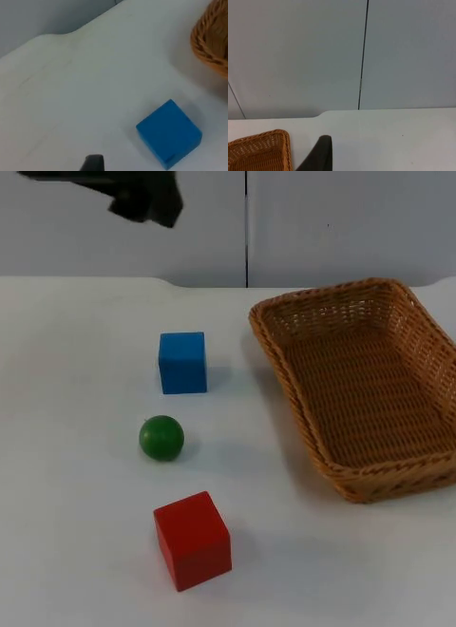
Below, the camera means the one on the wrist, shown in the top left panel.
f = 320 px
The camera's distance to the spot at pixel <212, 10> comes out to 36.8 cm.
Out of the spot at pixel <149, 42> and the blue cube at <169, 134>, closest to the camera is the blue cube at <169, 134>.
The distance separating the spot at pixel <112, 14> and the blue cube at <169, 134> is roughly 21.9 cm.
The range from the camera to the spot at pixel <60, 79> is 43.4 cm.
